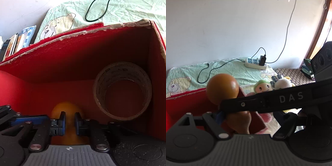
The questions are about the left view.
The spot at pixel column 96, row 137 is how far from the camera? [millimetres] Around 66 mm.
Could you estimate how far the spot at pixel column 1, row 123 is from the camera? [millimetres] Around 108 mm.
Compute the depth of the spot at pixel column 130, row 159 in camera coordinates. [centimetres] Around 4.5 cm.
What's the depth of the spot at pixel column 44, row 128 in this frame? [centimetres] Around 7.3 cm.
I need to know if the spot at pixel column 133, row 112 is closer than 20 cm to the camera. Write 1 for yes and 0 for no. 1
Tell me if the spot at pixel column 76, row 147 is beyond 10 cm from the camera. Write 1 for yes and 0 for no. 0
